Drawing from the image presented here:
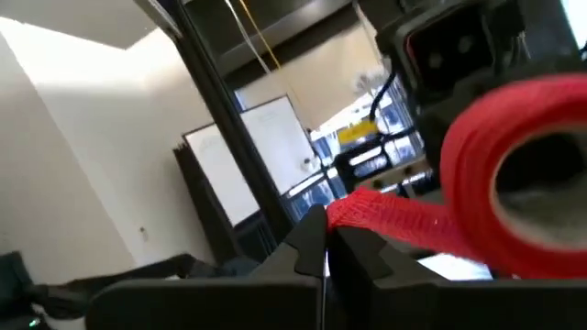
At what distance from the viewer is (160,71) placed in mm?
3294

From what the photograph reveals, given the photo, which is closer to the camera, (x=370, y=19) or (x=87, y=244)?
(x=87, y=244)

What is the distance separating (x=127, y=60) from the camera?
3.276m

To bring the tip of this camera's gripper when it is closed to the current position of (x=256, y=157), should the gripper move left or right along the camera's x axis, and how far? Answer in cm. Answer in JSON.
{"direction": "left", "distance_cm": 8.3}

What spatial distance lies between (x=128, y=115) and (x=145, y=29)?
0.995 m

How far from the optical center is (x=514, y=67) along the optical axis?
0.535 feet

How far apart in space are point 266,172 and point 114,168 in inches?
104.58

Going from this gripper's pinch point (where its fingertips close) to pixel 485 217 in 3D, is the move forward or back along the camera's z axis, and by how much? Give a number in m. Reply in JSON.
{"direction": "back", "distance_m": 0.026}

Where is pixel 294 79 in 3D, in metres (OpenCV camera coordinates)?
(-0.040, -0.962, 3.280)

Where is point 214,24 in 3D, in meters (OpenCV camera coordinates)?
(-0.953, -1.602, 3.322)

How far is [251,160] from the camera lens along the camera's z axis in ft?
1.666

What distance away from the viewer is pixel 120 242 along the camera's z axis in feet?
7.952

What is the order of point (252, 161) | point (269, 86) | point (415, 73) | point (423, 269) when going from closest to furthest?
point (423, 269)
point (415, 73)
point (252, 161)
point (269, 86)

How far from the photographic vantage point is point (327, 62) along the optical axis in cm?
317.3

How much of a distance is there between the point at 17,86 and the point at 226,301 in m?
3.317

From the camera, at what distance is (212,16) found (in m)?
3.307

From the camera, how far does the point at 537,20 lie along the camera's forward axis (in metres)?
2.712

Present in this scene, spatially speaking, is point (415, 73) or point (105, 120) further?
point (105, 120)

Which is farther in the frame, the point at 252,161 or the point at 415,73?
the point at 252,161

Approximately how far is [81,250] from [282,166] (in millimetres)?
1908

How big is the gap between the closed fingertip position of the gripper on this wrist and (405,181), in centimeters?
8.6

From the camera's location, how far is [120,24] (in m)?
2.928

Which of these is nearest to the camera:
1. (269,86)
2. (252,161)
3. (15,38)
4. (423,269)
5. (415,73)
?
(423,269)

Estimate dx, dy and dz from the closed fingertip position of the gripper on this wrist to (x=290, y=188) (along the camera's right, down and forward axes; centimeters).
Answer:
(-9.5, 21.0, 292.8)

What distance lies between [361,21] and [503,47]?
3.239m

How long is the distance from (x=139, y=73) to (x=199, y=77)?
11.158 ft

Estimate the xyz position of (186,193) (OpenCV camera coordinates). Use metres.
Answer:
(-1.193, 0.297, 3.149)
